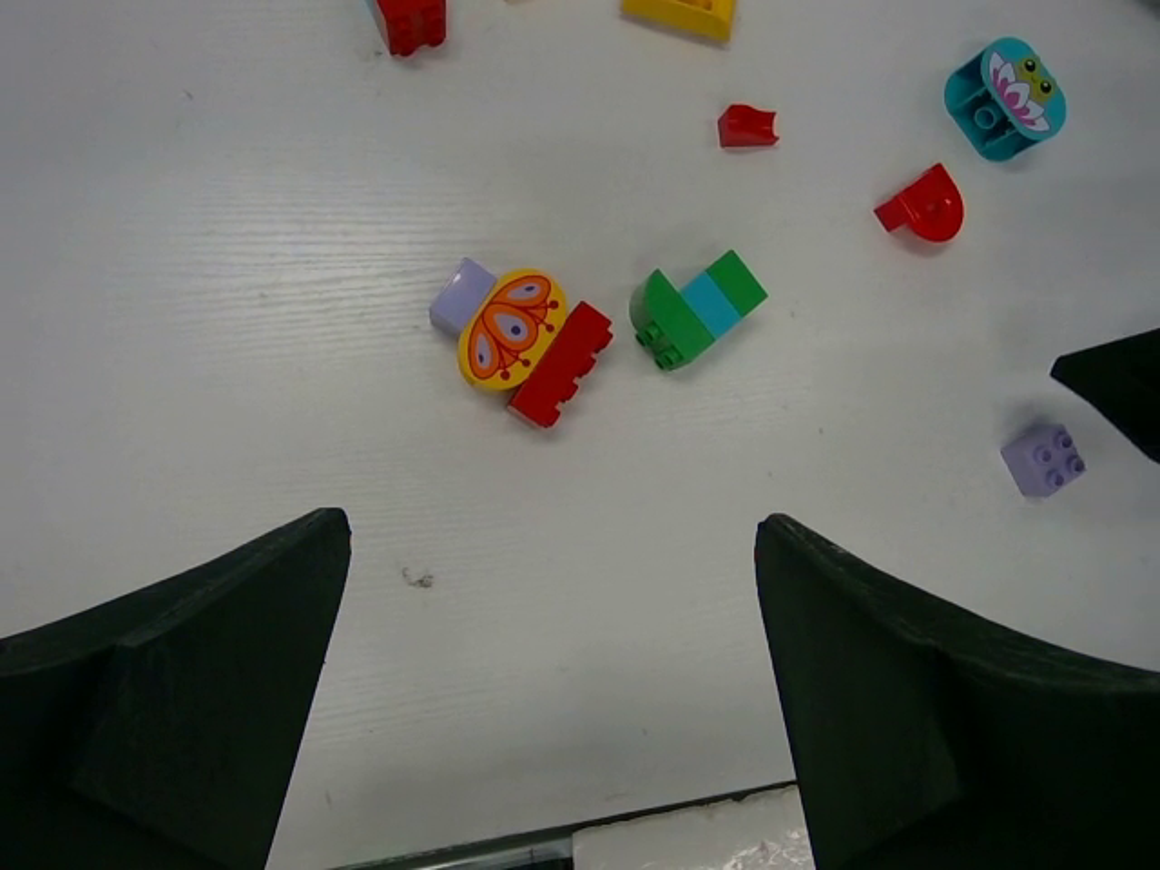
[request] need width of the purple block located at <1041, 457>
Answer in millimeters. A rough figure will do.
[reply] approx. 37 mm
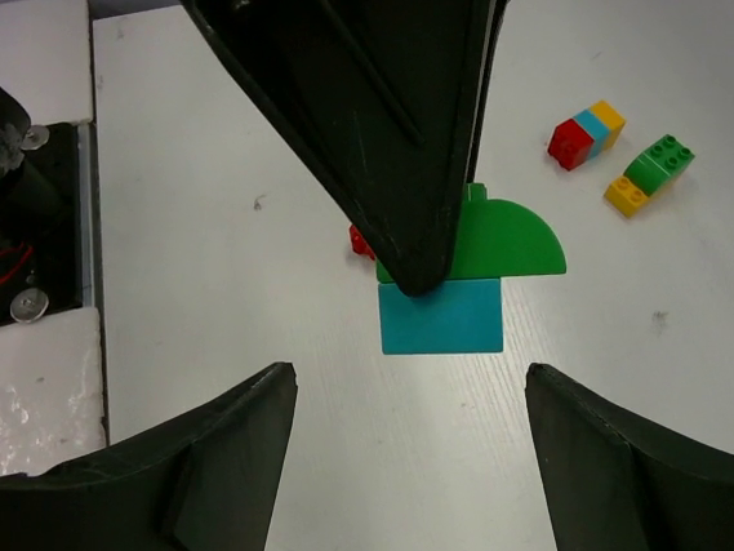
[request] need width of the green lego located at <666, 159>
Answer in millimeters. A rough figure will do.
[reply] approx. 34 mm
